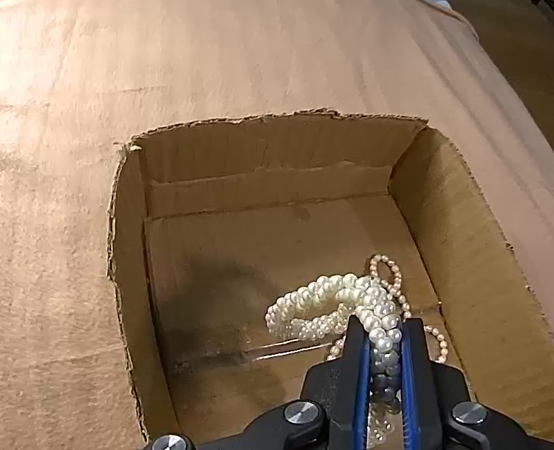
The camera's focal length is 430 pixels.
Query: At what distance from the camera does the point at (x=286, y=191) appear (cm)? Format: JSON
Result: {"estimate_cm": 24.0}
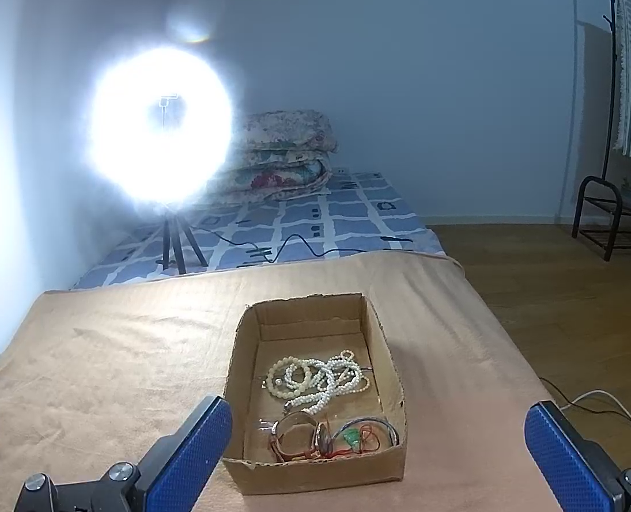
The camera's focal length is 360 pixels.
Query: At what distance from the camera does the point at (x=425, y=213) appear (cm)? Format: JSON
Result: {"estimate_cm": 187.4}
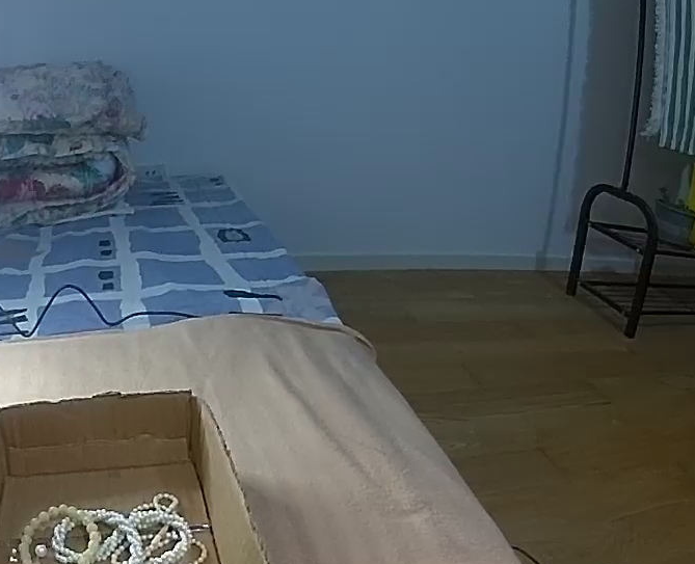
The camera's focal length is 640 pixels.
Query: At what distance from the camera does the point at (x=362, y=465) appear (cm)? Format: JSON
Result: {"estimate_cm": 51.1}
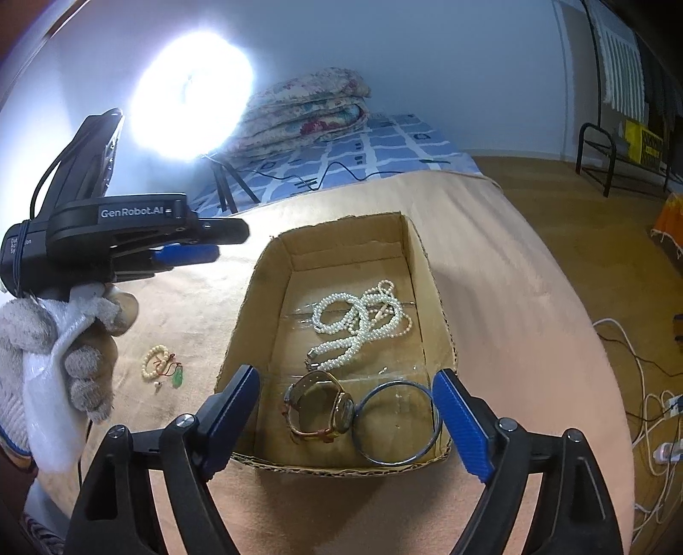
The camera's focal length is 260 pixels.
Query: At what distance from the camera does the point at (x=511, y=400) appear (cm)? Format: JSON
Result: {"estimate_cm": 18.1}
